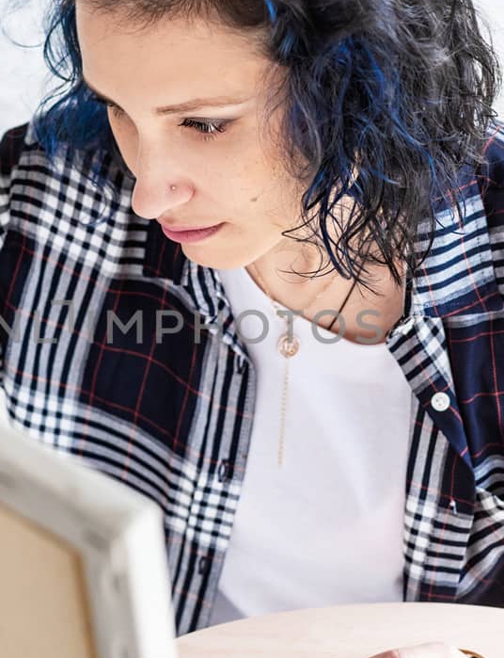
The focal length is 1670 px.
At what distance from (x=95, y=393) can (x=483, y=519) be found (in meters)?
0.34

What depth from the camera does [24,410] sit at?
57.3 inches

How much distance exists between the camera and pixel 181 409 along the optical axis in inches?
55.1

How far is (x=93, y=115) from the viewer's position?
53.9 inches

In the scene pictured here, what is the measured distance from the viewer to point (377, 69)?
3.93 ft

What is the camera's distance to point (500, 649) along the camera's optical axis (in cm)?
127

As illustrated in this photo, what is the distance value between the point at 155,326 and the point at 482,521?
1.03 ft

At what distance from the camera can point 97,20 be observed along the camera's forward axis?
1.16 m

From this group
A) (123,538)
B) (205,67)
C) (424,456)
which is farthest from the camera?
(424,456)

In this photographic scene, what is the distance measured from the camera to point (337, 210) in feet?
4.28

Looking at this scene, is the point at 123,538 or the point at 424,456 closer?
the point at 123,538

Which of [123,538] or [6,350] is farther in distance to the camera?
[6,350]

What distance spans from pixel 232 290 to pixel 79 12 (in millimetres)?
292

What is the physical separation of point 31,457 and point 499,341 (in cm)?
75

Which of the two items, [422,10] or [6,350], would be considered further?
[6,350]

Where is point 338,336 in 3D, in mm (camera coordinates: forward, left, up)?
(1358, -70, -6)

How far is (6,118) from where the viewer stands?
2.56 metres

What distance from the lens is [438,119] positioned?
1265 millimetres

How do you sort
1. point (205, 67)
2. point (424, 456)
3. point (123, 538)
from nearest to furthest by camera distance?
point (123, 538), point (205, 67), point (424, 456)

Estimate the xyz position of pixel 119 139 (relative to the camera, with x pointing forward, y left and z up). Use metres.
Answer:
(1.23, 0.10, 0.14)

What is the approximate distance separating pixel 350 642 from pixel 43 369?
0.37m

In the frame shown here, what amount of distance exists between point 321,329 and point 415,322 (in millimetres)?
95

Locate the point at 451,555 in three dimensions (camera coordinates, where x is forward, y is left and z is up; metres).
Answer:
(1.38, -0.16, -0.19)
